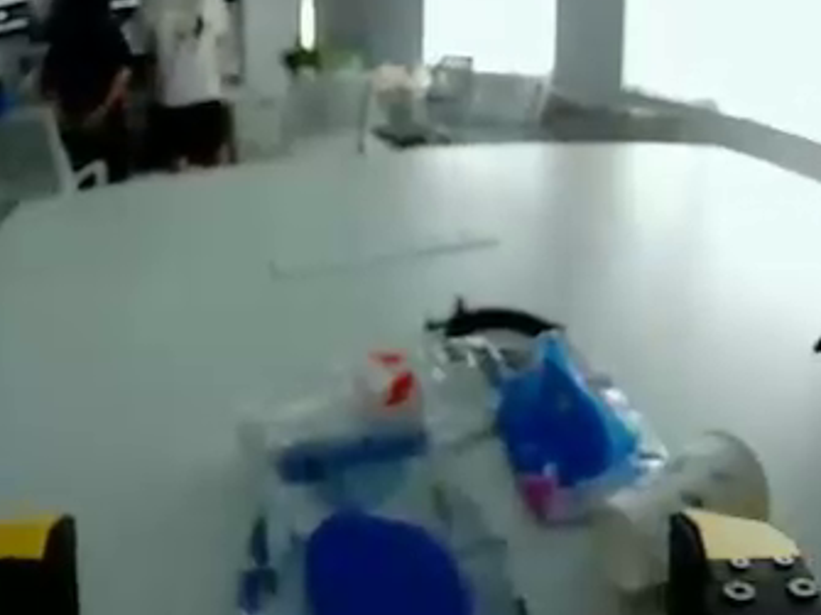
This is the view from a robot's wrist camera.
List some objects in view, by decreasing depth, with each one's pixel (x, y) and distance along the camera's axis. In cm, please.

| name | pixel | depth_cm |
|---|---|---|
| white office chair | [258, 118] | 266.5 |
| white office chair | [498, 101] | 258.4 |
| white office chair | [327, 113] | 226.5 |
| blue plastic packet | [569, 437] | 29.4 |
| white paper cup | [716, 471] | 20.5 |

